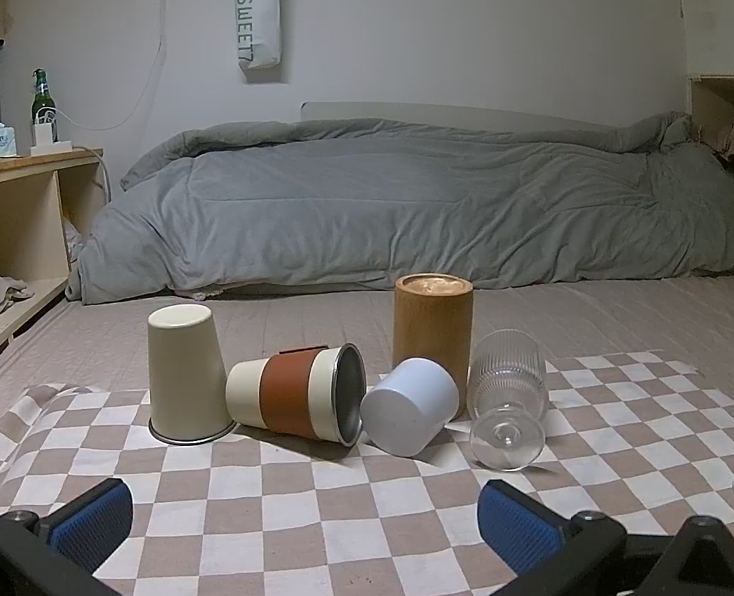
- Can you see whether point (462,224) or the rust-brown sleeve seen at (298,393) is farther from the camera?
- Probably point (462,224).
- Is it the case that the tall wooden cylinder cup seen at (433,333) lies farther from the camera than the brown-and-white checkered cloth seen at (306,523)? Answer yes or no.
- Yes.
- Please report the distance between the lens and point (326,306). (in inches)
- I'd estimate 40 inches.
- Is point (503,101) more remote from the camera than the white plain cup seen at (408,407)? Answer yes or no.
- Yes.
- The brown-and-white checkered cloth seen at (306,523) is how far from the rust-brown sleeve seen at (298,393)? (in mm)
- Around 105 millimetres, point to point.
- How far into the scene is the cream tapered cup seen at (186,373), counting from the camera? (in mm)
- 409 millimetres from the camera.
